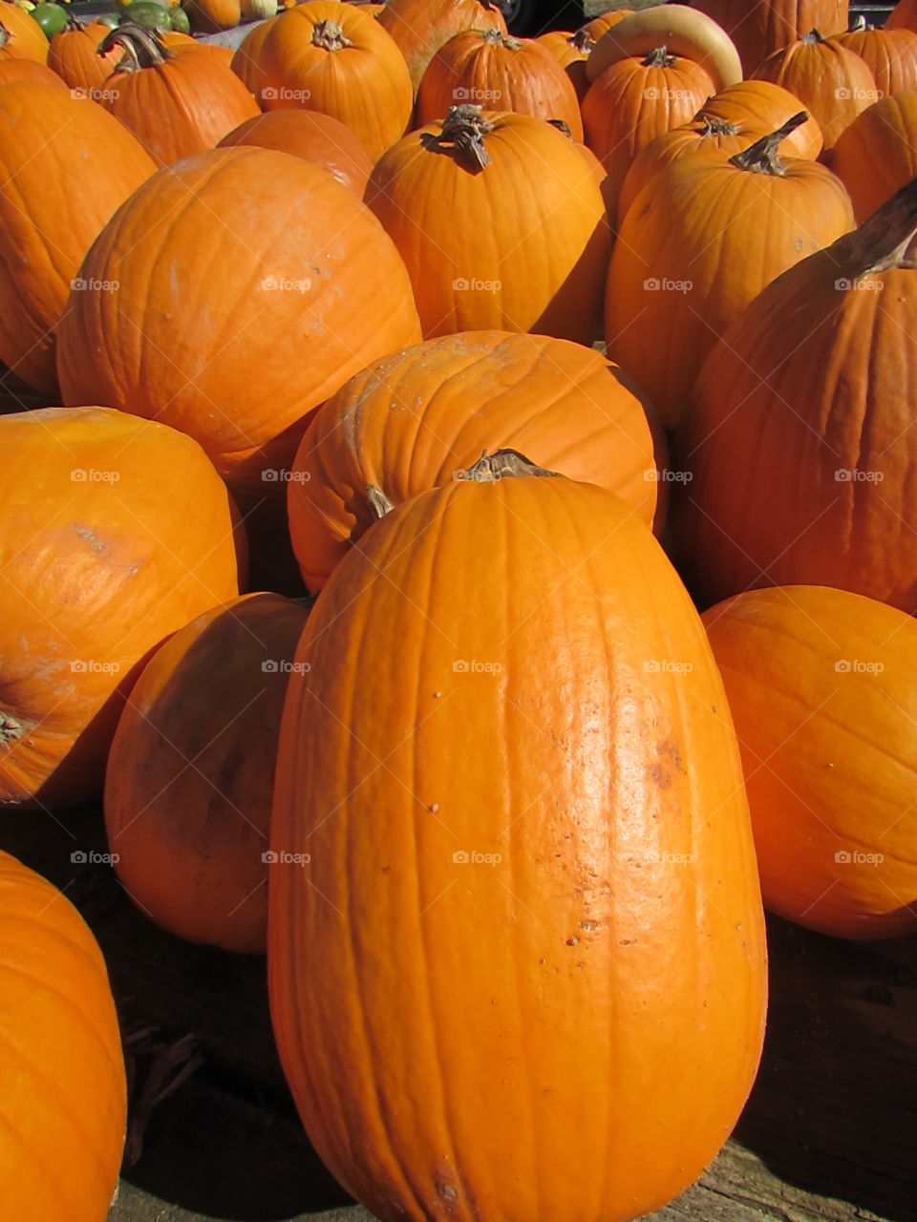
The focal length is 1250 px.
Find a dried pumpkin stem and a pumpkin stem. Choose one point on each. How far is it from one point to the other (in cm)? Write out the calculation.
Dried pumpkin stem: at (768, 149), depth ≈ 121.5 cm
Pumpkin stem: at (502, 467), depth ≈ 84.9 cm
Gap in the image plane ≈ 44.5 cm
Depth gap = 121.5 - 84.9 = 36.6 cm
Total distance = √(gap in the image plane² + depth gap²) = √(44.5² + 36.6²) = 57.6 cm
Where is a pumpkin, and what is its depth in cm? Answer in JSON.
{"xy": [454, 431], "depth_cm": 96.6}
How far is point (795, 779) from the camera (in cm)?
86.3
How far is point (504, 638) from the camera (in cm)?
74.5
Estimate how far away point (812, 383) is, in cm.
96.2
